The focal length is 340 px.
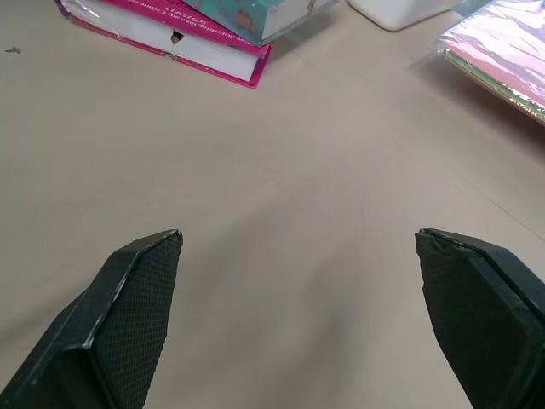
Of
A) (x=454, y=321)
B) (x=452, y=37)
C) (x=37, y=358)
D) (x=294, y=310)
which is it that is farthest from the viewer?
(x=452, y=37)

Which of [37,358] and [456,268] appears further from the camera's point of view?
[456,268]

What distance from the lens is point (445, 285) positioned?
8.1cm

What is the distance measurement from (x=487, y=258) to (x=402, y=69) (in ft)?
1.108

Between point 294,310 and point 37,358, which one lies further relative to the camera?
point 294,310

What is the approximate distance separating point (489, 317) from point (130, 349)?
7.1cm

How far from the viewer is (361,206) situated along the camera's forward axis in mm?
220

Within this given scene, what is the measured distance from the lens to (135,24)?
233 millimetres

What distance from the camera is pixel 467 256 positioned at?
0.073 m

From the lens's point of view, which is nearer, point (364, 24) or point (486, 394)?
point (486, 394)

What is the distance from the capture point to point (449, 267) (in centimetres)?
8.0

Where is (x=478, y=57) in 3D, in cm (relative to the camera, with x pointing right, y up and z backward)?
(19.5, 13.6, -30.8)

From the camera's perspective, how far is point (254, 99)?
259 millimetres

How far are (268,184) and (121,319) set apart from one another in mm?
152

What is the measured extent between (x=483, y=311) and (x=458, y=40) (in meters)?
0.328

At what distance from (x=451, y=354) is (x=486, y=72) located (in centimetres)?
31.8

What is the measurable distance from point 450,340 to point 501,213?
24.5 centimetres

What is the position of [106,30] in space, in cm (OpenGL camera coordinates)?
(-11.5, 12.4, -23.7)

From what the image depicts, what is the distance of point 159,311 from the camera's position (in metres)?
0.081

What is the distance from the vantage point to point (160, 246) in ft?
0.277

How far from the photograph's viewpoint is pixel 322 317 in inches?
6.36

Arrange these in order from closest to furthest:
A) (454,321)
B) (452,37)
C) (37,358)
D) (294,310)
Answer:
(37,358)
(454,321)
(294,310)
(452,37)

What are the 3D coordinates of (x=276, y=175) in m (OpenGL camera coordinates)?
(0.005, 0.018, -0.216)
